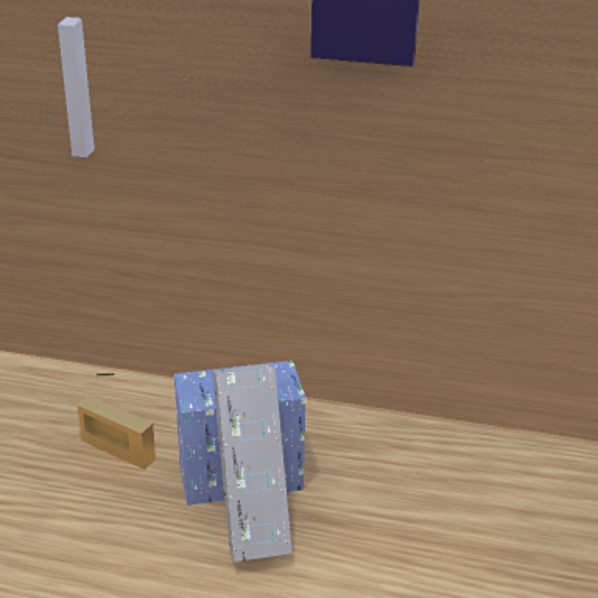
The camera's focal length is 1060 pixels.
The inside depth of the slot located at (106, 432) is 0.4 inches.
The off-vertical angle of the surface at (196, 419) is 1 deg.
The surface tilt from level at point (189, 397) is 1 deg.
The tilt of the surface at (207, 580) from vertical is 90 deg.
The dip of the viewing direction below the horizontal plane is 33 deg.
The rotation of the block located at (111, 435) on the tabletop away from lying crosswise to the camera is 31 deg.
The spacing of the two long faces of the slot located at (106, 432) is 1.1 inches.
